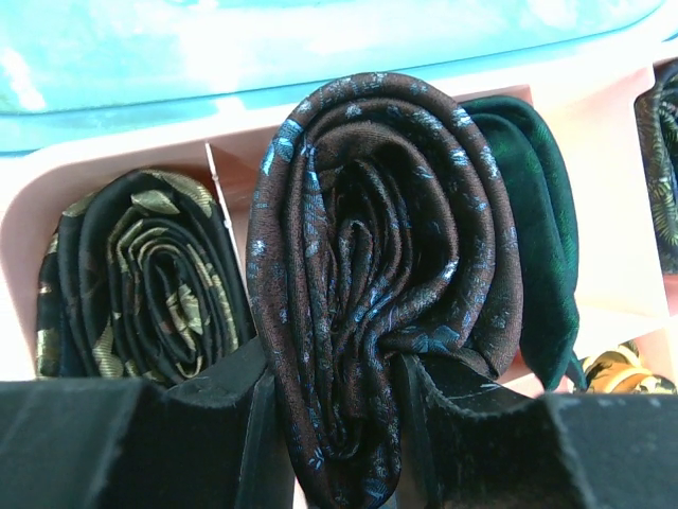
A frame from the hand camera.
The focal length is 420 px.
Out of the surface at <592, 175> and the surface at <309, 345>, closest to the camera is the surface at <309, 345>.
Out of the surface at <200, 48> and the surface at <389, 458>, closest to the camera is the surface at <389, 458>.
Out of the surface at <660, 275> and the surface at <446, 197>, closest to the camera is the surface at <446, 197>.
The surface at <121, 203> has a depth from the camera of 5 inches.
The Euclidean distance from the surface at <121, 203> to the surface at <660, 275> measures 9 inches.
